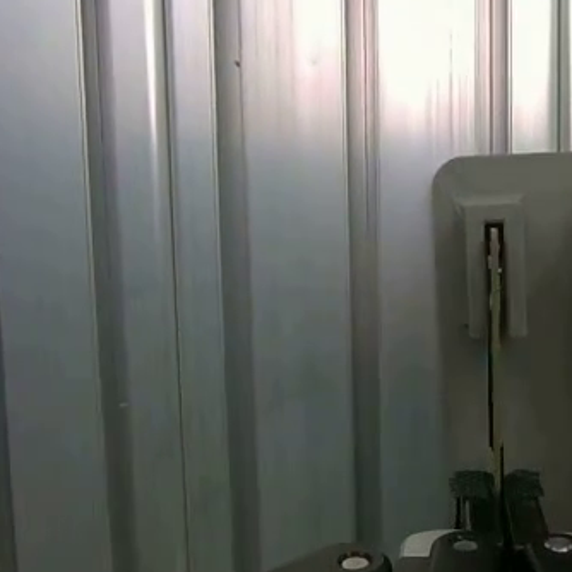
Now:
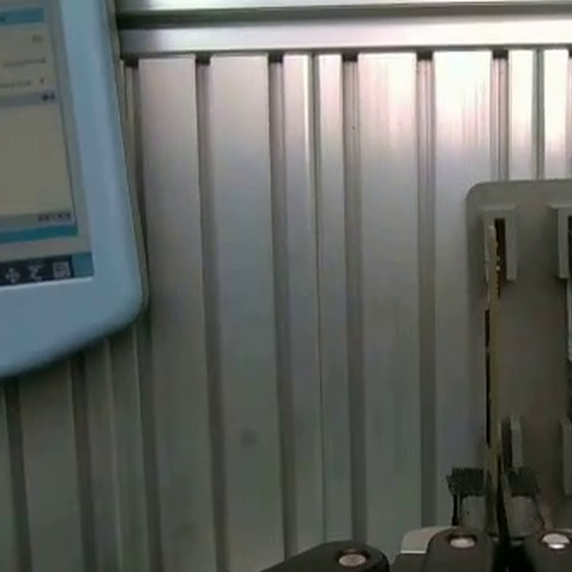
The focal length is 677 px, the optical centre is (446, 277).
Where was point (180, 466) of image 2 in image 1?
out of view
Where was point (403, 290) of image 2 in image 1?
[324, 346]
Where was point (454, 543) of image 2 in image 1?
on the gripper
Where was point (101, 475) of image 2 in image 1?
out of view
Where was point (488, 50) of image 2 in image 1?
out of view
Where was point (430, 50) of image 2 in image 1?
out of view
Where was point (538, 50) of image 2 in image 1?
out of view
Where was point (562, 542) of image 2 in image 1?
on the gripper
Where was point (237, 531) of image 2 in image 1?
out of view
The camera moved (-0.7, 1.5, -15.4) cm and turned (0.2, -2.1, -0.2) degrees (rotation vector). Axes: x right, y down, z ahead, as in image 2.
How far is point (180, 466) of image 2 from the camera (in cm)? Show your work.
In image 1: out of view, so can't triangulate
Depth by eye ≈ 37.3 cm
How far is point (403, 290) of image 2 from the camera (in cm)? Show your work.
In image 1: (324, 346)
Lens distortion: small
Corrected for the turn = (324, 346) rotated by (-0.2, 2.1, 0.2) degrees = (349, 348)
Shift in y = 348 - 290 = 58 px
Pixels from centre = 348 - 277 = 71 px
Depth = (focal length * move down - pixels from centre * move ahead) / shift = (677 * 1.5 - 71 * (-15.4)) / 58 = (1015.5 - (-1093.4)) / 58 = 2108.9 / 58 = 36.4 cm
